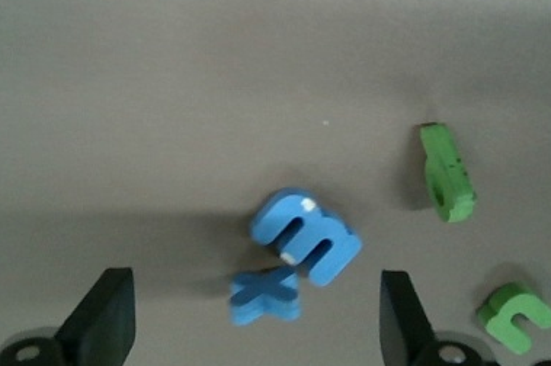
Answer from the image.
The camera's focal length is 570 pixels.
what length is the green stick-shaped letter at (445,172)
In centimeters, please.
About 3.6 cm.
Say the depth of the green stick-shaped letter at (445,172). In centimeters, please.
Looks like 19.0 cm.
